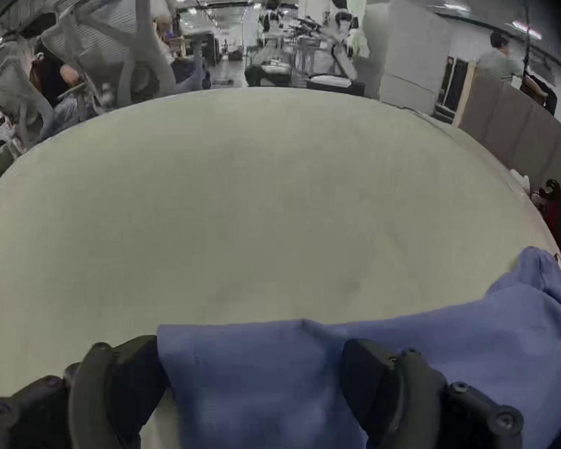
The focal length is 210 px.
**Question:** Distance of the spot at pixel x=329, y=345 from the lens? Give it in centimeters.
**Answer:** The camera is 9.0 centimeters from the spot at pixel x=329, y=345.

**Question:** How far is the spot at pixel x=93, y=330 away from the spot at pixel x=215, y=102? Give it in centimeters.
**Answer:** About 45.4 centimeters, straight-line.

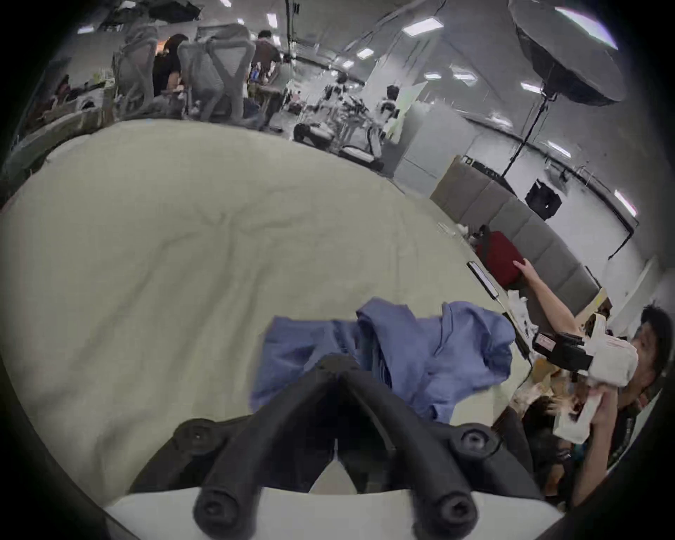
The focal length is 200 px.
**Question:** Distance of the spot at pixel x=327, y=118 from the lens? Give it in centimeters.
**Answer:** The camera is 302.9 centimeters from the spot at pixel x=327, y=118.

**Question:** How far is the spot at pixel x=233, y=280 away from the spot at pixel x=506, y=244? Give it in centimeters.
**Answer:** About 95.9 centimeters, straight-line.

